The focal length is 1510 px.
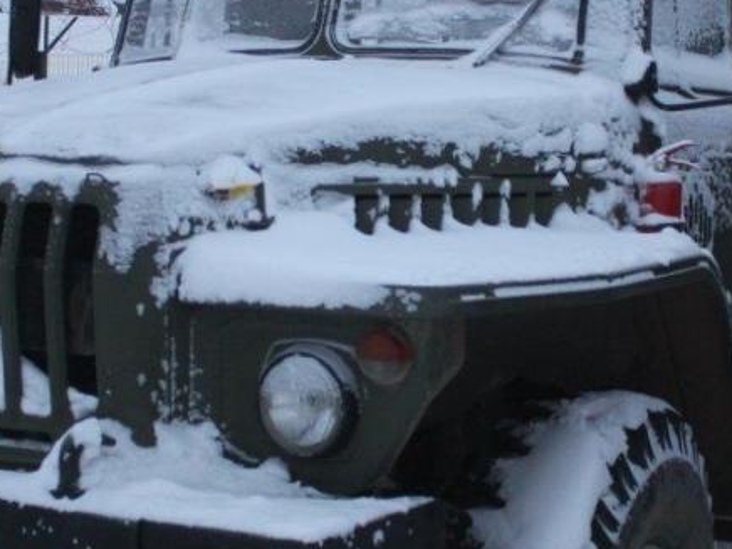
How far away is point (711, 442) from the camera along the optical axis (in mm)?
4234

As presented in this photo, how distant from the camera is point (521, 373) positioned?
3737 mm

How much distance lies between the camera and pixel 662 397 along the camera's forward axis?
4117 mm

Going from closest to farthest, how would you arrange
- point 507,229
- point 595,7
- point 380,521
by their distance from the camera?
point 380,521 < point 507,229 < point 595,7

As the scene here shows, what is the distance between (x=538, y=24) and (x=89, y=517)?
76.7 inches

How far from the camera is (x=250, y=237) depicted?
10.3 feet

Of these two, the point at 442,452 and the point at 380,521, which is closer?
the point at 380,521

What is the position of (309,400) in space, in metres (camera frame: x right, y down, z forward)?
(-0.11, 0.25, 2.98)

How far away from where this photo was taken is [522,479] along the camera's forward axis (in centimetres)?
345

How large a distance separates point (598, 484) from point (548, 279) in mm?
589

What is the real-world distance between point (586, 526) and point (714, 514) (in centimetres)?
121

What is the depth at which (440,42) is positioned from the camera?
413 centimetres

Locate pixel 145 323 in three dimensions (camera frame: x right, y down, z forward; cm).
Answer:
(-45, 10, 312)

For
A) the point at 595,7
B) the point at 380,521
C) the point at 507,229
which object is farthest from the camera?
the point at 595,7

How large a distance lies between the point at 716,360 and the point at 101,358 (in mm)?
1719

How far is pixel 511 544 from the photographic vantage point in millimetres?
3330

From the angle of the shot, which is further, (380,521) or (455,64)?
(455,64)

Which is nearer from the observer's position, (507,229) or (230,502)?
(230,502)

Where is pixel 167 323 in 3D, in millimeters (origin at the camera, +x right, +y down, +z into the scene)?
(-405, 98, 3112)

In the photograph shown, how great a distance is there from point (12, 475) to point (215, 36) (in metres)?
1.83

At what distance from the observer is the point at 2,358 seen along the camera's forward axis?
326cm

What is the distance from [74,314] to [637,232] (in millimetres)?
1483

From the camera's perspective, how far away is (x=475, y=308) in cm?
296
